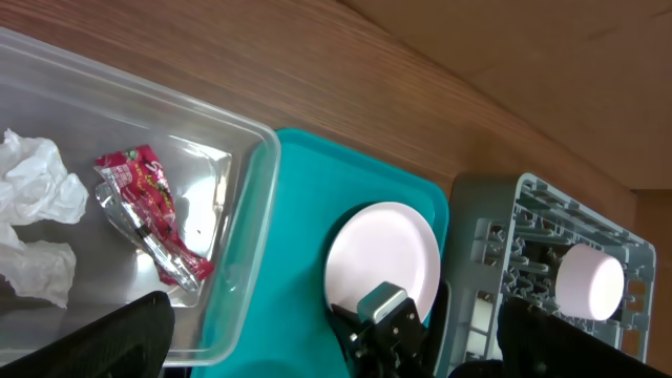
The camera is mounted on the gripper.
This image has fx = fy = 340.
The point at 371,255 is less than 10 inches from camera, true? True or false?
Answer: False
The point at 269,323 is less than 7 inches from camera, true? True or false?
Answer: False
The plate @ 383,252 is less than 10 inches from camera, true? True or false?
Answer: False
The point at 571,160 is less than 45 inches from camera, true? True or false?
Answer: True
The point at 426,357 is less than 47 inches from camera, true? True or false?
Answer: True
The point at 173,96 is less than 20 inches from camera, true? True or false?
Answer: True
